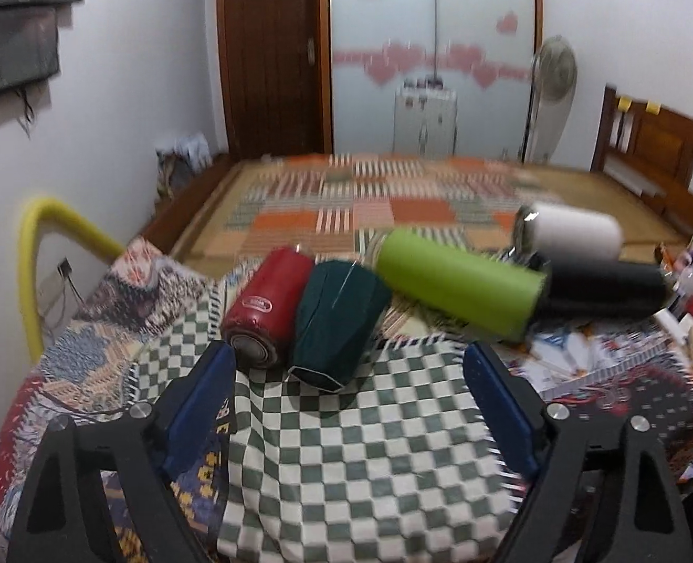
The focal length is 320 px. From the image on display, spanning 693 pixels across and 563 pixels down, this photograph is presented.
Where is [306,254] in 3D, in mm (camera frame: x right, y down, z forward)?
(-38, -25, 306)

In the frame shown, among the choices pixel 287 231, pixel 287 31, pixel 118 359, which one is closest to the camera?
pixel 118 359

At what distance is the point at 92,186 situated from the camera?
1017 millimetres

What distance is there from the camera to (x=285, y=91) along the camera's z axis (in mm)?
2287

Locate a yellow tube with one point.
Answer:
(27, 254)

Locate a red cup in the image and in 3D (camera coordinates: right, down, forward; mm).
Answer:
(265,307), at (-61, 20, 238)

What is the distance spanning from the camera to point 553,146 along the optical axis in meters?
1.730

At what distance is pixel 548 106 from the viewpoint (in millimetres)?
1667

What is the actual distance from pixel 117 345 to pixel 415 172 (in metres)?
1.107

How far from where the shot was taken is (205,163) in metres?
1.695

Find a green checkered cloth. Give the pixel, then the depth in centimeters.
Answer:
(349,444), 20.3 centimeters

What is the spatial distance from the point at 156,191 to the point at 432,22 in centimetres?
202.2

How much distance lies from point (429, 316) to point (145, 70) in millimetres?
1938

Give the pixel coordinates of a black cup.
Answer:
(607, 289)

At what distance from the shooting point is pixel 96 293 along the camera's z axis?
450mm

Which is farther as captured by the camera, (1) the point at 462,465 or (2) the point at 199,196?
(2) the point at 199,196

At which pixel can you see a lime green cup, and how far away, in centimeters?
(460,286), 26.8 centimeters

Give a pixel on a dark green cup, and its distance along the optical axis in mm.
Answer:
(336, 323), 222 mm

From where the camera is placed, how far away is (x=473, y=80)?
175.0 centimetres

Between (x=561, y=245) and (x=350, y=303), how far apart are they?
0.800 ft

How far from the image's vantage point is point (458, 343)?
273 mm

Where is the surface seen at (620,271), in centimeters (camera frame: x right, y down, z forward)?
(28.2, -0.3, 24.3)
